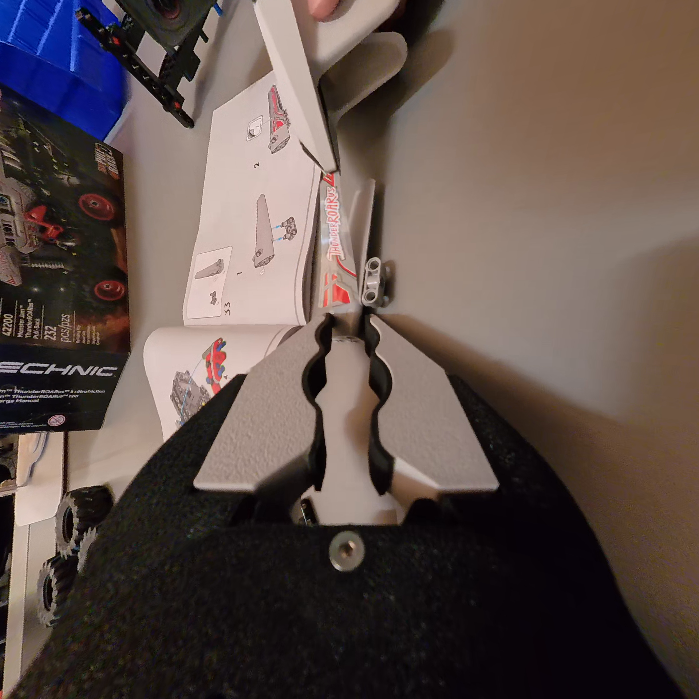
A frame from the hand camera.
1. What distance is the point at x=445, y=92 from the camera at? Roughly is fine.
approximately 15 centimeters
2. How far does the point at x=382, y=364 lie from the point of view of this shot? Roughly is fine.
approximately 10 centimeters
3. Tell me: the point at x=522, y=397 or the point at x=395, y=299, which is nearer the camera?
the point at x=522, y=397
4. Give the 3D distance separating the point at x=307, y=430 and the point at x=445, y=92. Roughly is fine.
approximately 18 centimeters
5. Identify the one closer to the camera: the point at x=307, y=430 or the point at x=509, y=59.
the point at x=307, y=430
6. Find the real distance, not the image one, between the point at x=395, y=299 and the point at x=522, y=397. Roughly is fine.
approximately 7 centimeters
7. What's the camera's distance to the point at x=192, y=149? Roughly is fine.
approximately 27 centimeters
